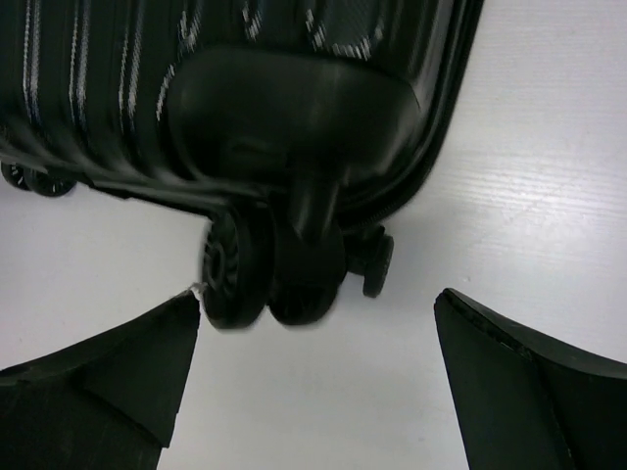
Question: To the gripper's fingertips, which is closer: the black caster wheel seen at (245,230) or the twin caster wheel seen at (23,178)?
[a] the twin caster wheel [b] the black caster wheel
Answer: [b]

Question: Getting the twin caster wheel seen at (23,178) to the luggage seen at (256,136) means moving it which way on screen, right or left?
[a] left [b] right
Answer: [b]

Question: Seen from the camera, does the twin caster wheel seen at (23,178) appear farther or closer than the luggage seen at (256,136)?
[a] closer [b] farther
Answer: [b]

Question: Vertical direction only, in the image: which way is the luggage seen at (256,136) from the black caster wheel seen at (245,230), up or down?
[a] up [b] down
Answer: [a]

